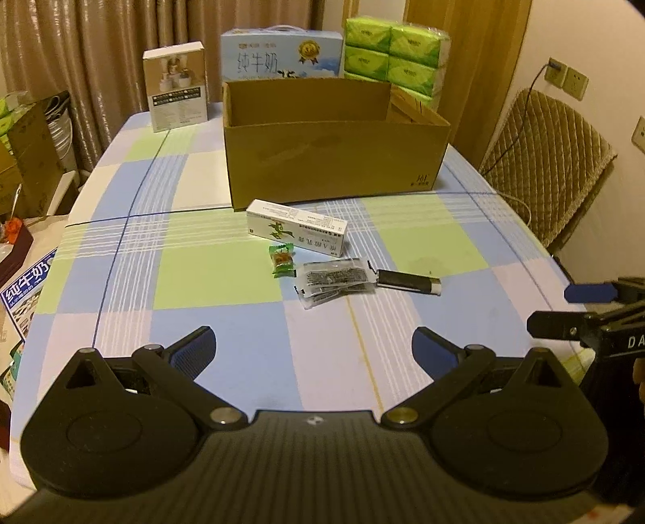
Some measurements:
1. Grasp planning: width of the white box at (314, 231)? Reply in plain English.
Something like 4.3cm.
2. Figure out the length of the white box at (314, 231). Reply in plain English.
around 12.5cm
3. Out of the white box at (314, 231) and the cardboard box at (173, 69), which is closer in? Reply in plain English.
I'd say the white box.
